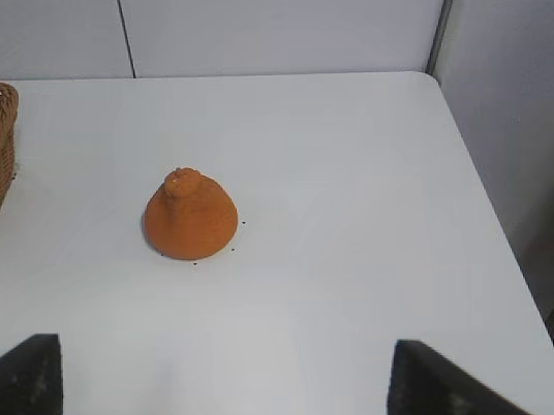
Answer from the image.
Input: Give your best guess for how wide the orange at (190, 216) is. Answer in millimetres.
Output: 95 mm
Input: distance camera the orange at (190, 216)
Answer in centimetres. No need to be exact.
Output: 54 cm
